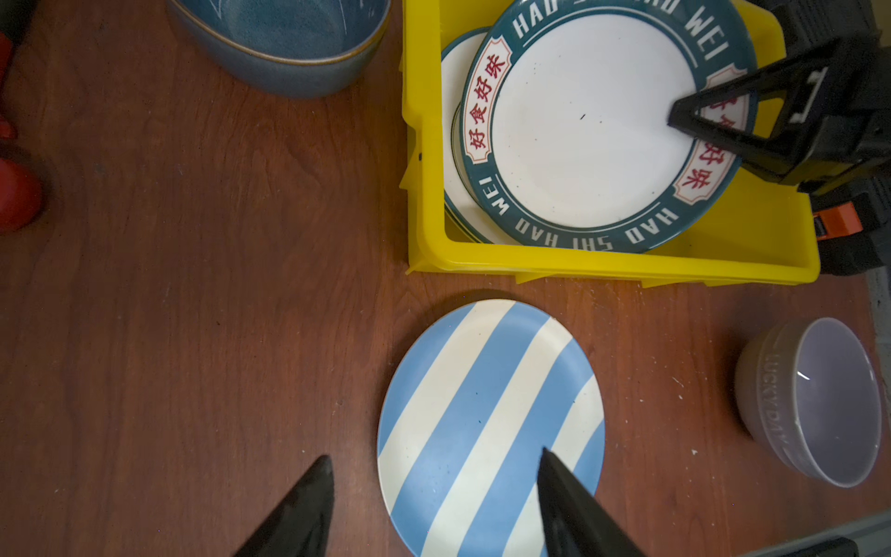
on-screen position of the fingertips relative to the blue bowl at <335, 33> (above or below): below
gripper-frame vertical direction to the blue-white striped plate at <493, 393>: down
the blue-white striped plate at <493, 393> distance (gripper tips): 18.2 cm
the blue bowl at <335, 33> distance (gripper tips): 30.5 cm
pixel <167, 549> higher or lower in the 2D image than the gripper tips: lower
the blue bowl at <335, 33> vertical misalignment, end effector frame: up 14.8 cm
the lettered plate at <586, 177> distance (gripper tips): 23.5 cm
